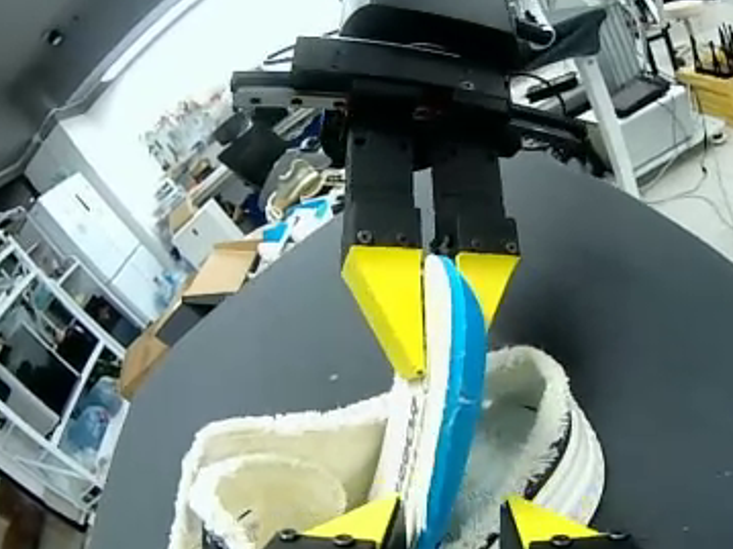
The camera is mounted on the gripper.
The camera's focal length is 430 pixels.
What is the distance between the camera and the spot at (456, 11)? In mm, please. Number only.
Answer: 130
Give the depth of the insole at (446, 384) relative to the camera. In mm, please. Number only.
Answer: 101
What's the z-distance of the spot at (615, 80) from the camera? In mm, please. Number only.
Answer: 1398
nearer the camera? the spot at (695, 103) or the spot at (143, 125)
Answer: spot at (695, 103)
distance from camera to the spot at (538, 174)? In mm, please. Number only.
Answer: 348
